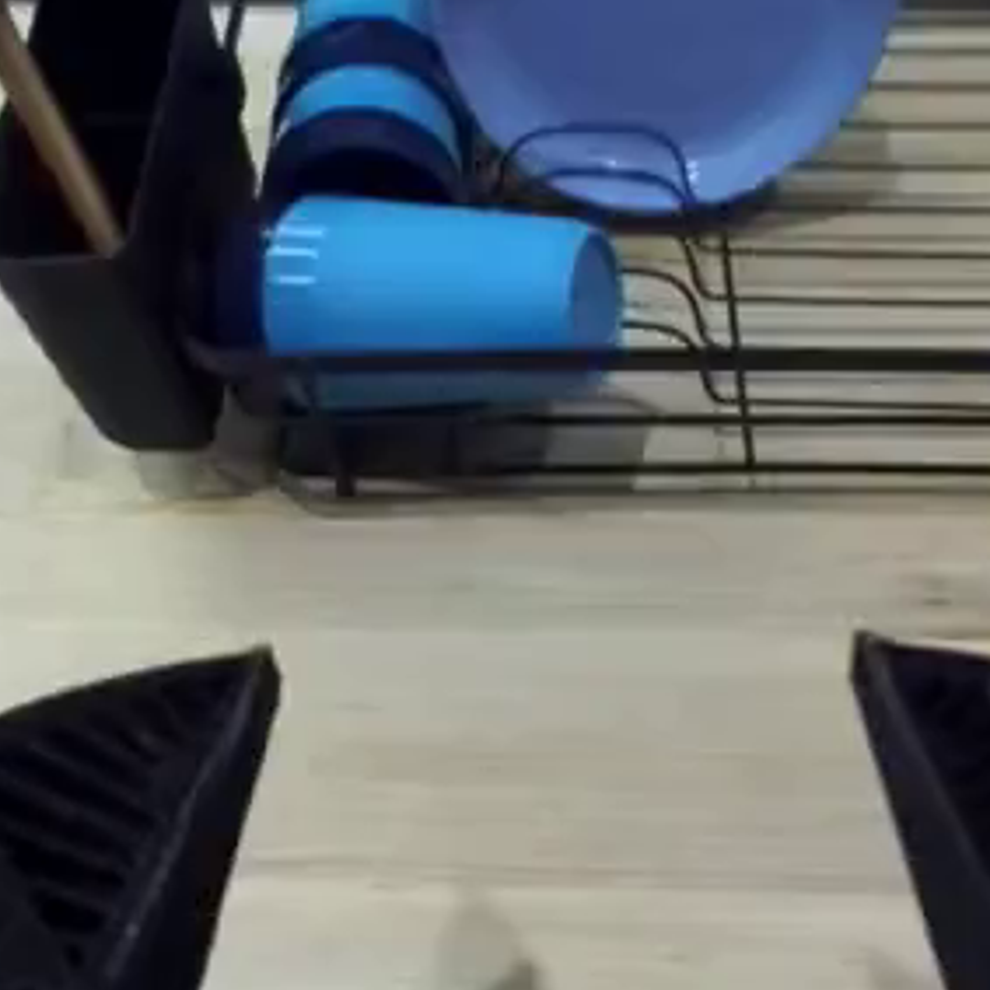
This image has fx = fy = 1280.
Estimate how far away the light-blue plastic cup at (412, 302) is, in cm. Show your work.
Physical size ~ 12.4 cm
Endpoints: (239, 302), (620, 302)
Size in the image = 620 - 239 = 381 px
Depth = focal length * physical size / size in the image = 1280 * 12.4 / 381 = 41.7 cm
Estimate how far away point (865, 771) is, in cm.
41.8
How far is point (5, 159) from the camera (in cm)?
40.6
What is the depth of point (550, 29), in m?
0.503
